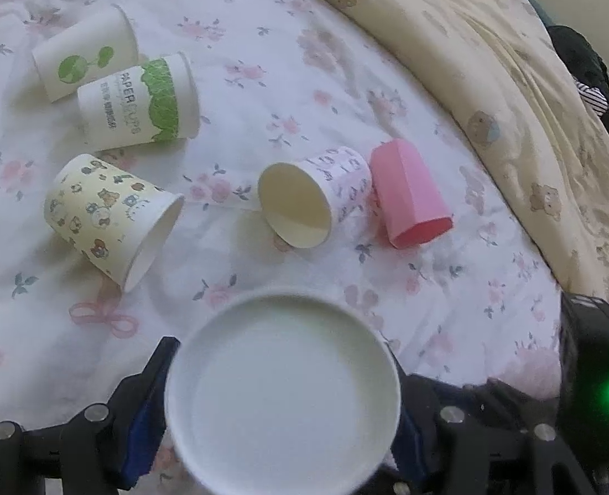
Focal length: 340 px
Which is the far one, the spot at (352,267) or the cream quilt at (466,26)?
(A) the cream quilt at (466,26)
(B) the spot at (352,267)
=> (A)
How far is the floral sheet at (243,42) away from the cream quilt at (466,26)?
(A) 47.8 centimetres
(B) 103.4 centimetres
(C) 223.6 centimetres
(D) 483.6 centimetres
=> (A)
What is the depth value of the floral sheet at (243,42)?
(A) 52.0 centimetres
(B) 33.3 centimetres
=> (B)
Taking depth into account, what's the distance between the spot at (438,218) and the spot at (109,363)?
(A) 61.6 centimetres
(B) 28.2 centimetres
=> (B)
In this picture, how far from the camera is the spot at (438,218)?
(A) 95.9 centimetres
(B) 175.5 centimetres
(C) 28.7 centimetres
(D) 52.4 centimetres
=> (C)
What's the range from the camera to the spot at (109,363)?
(A) 18.2 centimetres
(B) 12.7 centimetres
=> (A)
